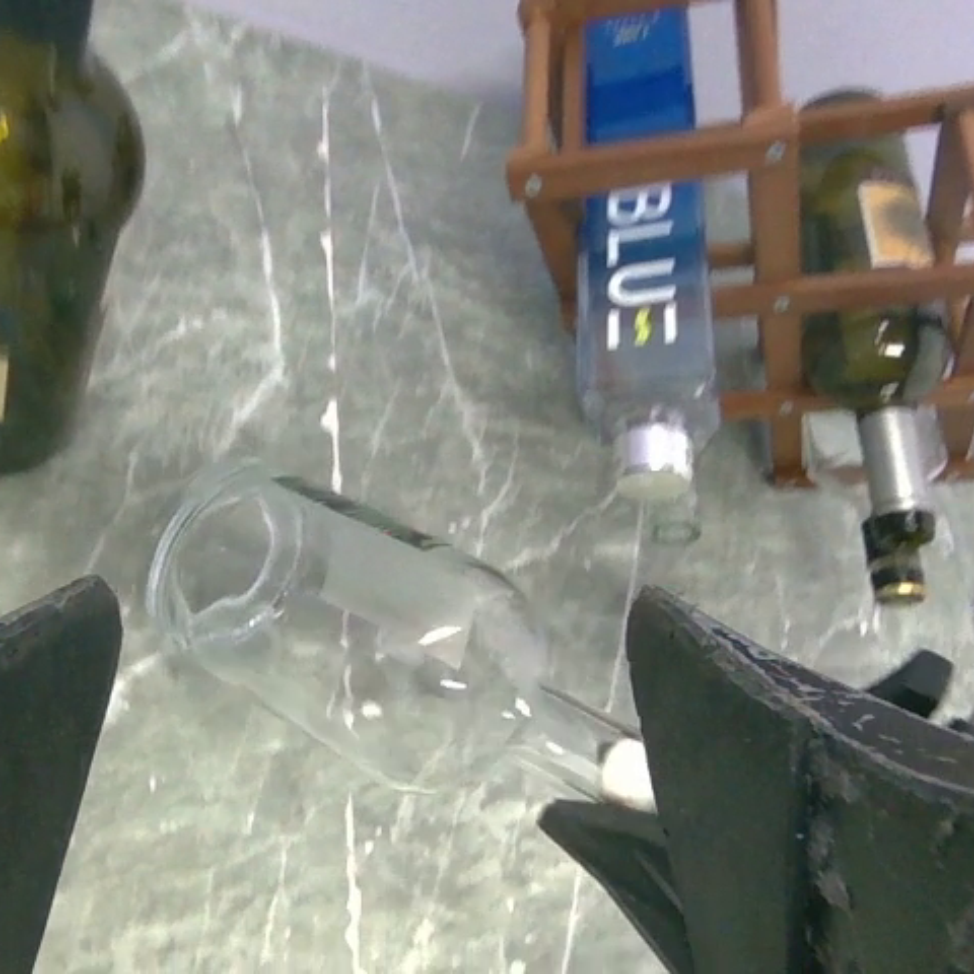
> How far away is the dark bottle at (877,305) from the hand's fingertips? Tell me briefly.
Approximately 40.7 cm.
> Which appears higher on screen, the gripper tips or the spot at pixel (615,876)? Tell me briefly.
The gripper tips are higher in the shot.
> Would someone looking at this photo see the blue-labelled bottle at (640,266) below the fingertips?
No.
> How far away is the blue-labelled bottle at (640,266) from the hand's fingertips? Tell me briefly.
Approximately 30.5 cm.
